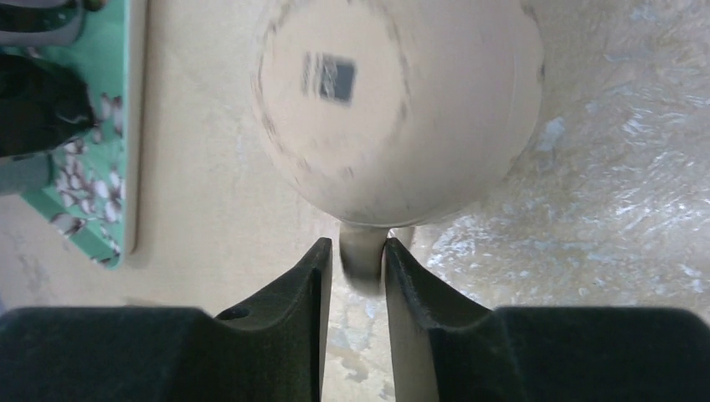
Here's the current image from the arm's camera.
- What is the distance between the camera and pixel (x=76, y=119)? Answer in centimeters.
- Looks like 29.5 cm.
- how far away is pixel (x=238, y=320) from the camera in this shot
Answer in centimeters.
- The depth is 6.9 cm.
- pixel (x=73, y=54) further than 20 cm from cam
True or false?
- true
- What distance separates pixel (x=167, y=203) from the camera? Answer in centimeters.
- I'd estimate 30.5 cm.
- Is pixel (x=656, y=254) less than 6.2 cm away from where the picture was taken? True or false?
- false
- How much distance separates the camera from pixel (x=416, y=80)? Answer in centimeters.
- About 8.9 cm.
